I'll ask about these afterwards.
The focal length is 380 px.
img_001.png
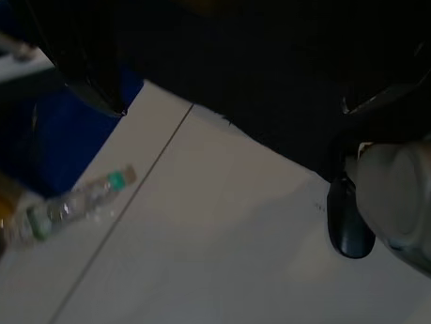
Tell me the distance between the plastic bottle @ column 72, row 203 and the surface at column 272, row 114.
36.8 cm

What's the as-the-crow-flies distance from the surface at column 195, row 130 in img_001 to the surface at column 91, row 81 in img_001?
54.4 cm

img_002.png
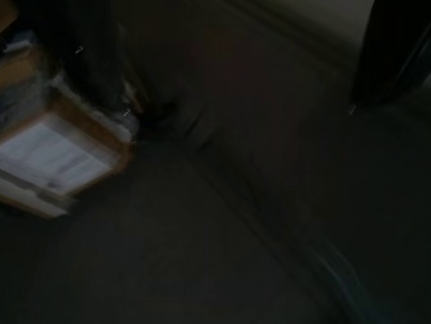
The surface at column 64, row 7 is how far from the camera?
6.2 cm

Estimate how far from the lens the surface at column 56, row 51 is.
7.3 cm

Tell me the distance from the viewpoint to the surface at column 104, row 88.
8.9 cm

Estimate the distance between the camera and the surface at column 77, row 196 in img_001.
62.6 cm

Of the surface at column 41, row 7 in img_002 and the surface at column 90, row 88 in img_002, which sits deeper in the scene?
the surface at column 90, row 88 in img_002

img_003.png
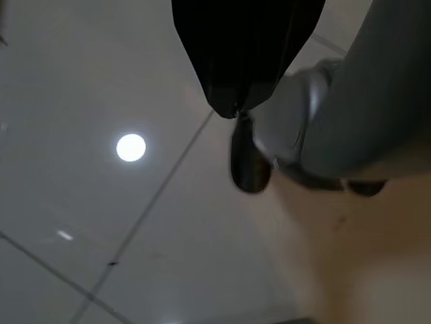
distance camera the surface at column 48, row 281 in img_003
60.2 cm

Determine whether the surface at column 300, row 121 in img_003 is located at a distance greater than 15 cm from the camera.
yep

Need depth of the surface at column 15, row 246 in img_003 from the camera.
60.8 cm

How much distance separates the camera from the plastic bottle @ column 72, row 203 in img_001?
62.5 cm

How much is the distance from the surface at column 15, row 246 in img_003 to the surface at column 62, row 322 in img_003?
14.2 cm

